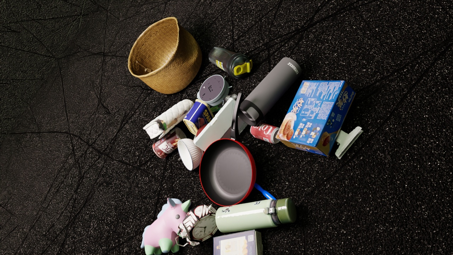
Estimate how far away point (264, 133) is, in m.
1.015
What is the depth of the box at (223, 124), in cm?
109.2
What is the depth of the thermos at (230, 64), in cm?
127.7
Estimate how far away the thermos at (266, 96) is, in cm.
105.4
